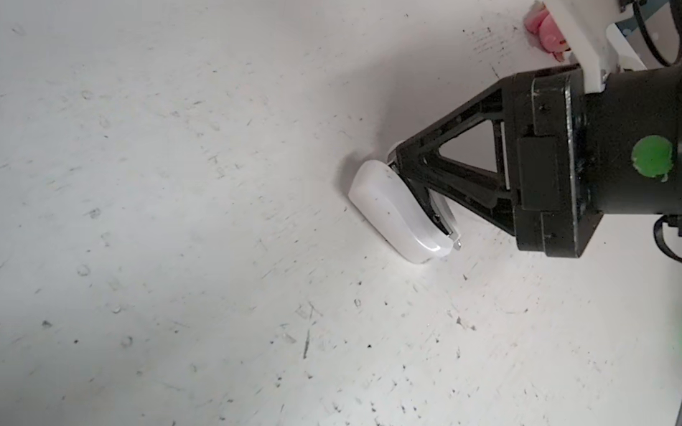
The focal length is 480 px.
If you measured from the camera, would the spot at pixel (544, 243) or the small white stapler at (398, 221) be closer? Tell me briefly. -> The spot at pixel (544, 243), I think.
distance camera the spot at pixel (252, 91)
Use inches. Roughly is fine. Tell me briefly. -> 10 inches.
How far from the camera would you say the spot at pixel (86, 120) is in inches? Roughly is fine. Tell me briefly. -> 9 inches or so.
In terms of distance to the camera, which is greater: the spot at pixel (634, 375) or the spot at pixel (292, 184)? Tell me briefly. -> It would be the spot at pixel (634, 375).
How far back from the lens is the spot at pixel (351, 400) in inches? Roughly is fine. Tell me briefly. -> The depth is 9 inches.
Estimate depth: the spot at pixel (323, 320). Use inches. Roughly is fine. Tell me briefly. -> 9 inches.
